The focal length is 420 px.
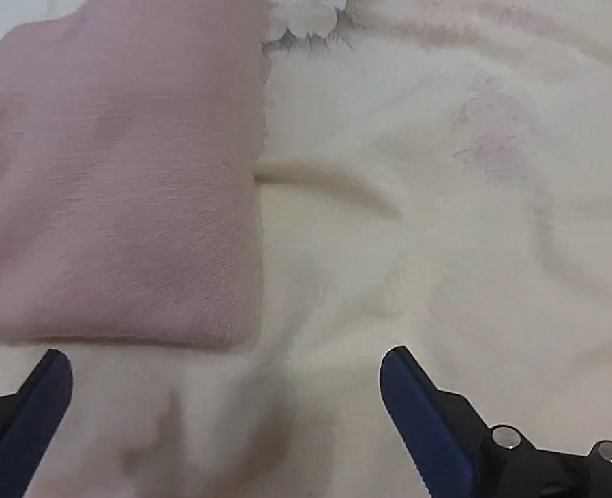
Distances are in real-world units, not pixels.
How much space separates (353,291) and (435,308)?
43 mm

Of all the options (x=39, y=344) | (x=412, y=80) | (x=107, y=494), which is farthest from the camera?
(x=412, y=80)

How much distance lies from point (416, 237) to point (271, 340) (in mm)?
92

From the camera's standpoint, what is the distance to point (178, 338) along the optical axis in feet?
0.65

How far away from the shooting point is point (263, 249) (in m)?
0.22

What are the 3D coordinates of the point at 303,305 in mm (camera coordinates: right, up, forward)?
(-1, -28, 213)

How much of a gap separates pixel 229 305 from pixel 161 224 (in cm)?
5.0

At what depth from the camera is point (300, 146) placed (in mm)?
241

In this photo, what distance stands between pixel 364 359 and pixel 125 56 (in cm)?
19.7

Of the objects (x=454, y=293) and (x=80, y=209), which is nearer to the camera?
(x=80, y=209)

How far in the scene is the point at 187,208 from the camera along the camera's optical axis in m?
0.19

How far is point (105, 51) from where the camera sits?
19.1cm

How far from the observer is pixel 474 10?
269 mm

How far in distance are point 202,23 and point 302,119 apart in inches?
3.30

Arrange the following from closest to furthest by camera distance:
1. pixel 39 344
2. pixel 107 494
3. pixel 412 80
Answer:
pixel 107 494 < pixel 39 344 < pixel 412 80

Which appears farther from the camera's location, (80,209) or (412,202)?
(412,202)

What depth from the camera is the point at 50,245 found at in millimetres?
181

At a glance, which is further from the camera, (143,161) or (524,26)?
(524,26)

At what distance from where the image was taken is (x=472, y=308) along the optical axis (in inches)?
8.01

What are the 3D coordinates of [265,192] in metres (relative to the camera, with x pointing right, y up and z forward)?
(-0.023, 0.032, 0.234)

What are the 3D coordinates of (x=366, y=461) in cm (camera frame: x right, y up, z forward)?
(3.3, -10.1, 18.3)

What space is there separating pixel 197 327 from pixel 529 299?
0.568 feet

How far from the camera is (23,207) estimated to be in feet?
0.59
